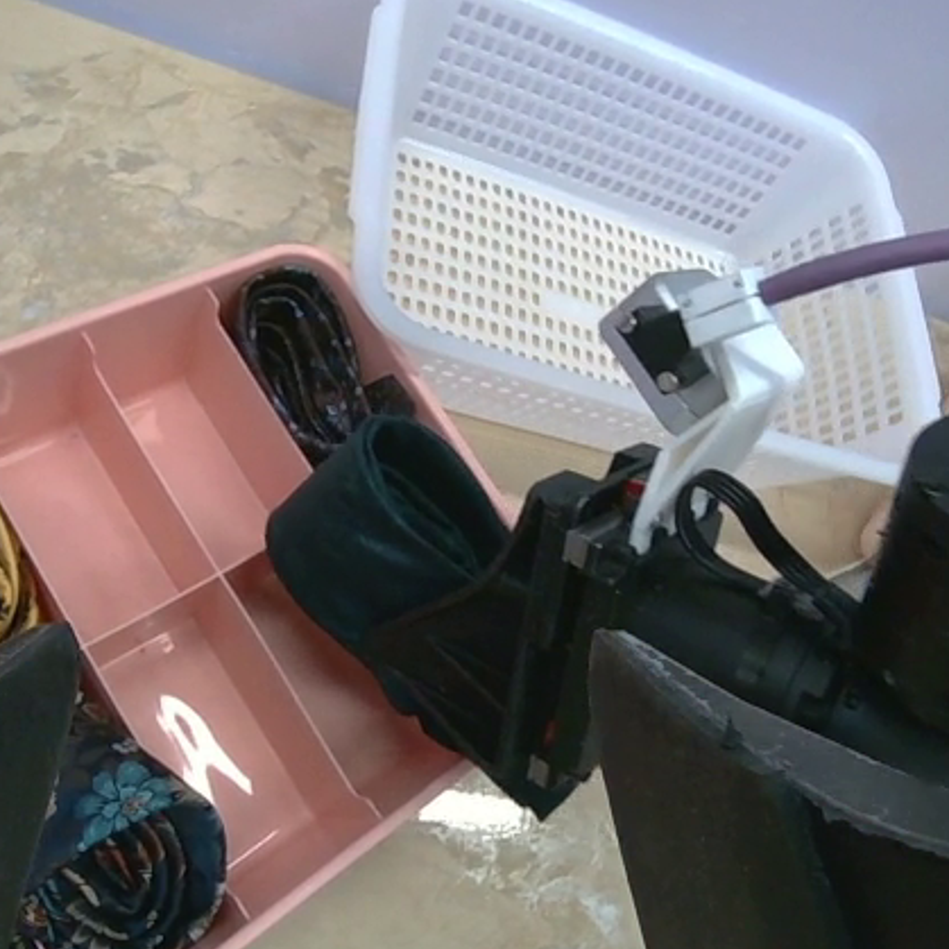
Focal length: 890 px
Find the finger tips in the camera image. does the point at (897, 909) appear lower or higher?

Lower.

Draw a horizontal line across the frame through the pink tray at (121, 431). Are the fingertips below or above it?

Below.

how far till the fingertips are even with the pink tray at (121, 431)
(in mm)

About 192 mm.

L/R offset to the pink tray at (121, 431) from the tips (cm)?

Left: 9.9 cm.

